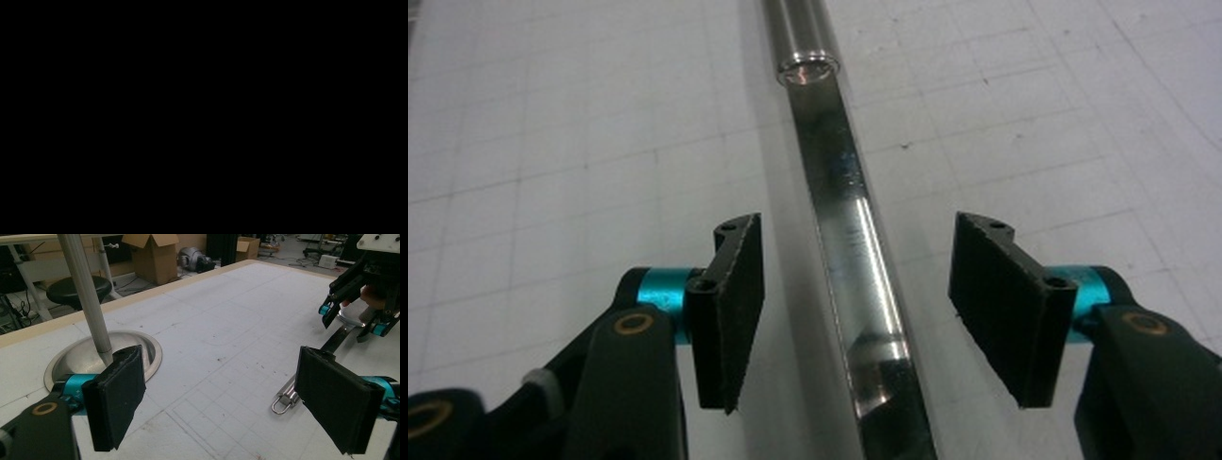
How far does the camera sit from the flat shank @ (841,219), in centimetres? No need to be exact.
12
How far does the camera sit from the thicker round handle @ (806,39), in centimetres? No need to be exact.
15
How far does the camera sit from pixel (648,338), in centimetres? No need to be exact.
6
How far does the camera sit from pixel (1122,77), in centimetres? No need to be exact.
15
